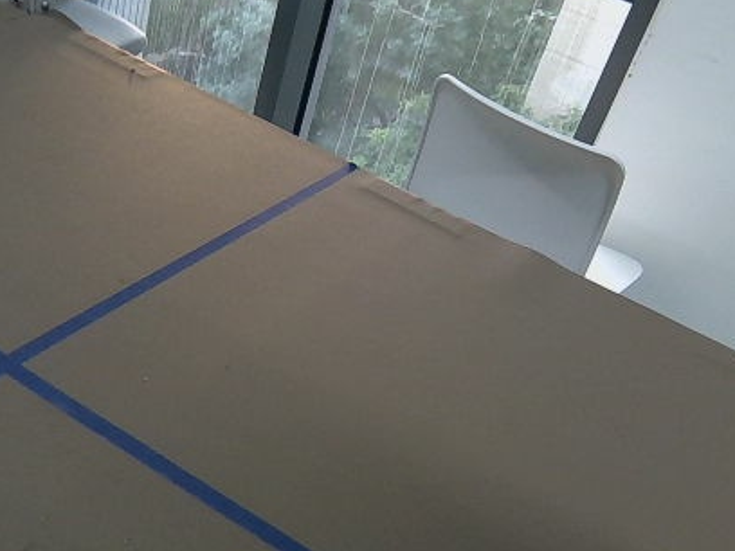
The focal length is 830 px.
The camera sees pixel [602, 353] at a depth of 60.8cm.
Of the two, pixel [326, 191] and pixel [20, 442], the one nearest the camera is pixel [20, 442].
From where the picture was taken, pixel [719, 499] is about 50.7cm away.
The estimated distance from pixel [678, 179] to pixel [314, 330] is 136.3cm.
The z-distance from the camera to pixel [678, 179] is 169.7cm.
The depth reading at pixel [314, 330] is 53.4cm.
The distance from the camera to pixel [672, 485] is 50.6cm.
